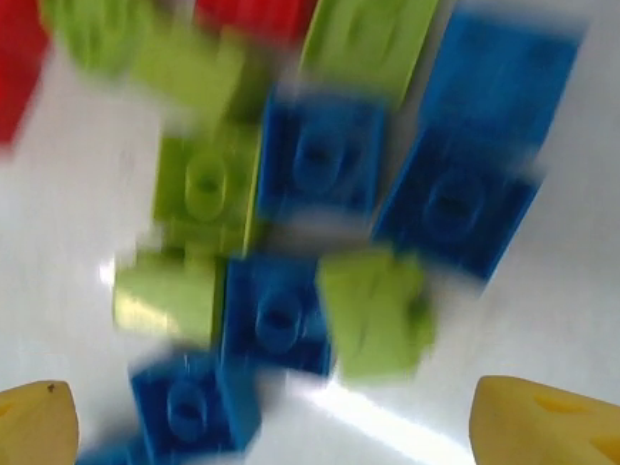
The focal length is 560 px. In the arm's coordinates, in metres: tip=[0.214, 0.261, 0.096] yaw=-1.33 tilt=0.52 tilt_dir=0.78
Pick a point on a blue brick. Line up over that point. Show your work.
Blue brick: at (277, 311)
Where the gripper would land: (329, 328)
Offset right in the picture ≈ -0.017 m
Offset up in the picture ≈ 0.001 m
Picture right, in the arm's axes = (cos(yaw), sin(yaw)) = (cos(-1.33), sin(-1.33)) = (0.238, -0.971)
Picture up, in the arm's axes = (-sin(yaw), cos(yaw)) = (0.971, 0.238)
Move = offset right × picture right + offset up × picture up = -0.017 × (0.238, -0.971) + 0.001 × (0.971, 0.238) = (-0.003, 0.017) m
Target = tip + move = (0.214, 0.261) + (-0.003, 0.017) = (0.211, 0.278) m
Distance to move = √((-0.003)² + 0.017²) = 0.017 m
Lined up already (within 0.02 m)? 0.017 < 0.02, so yes
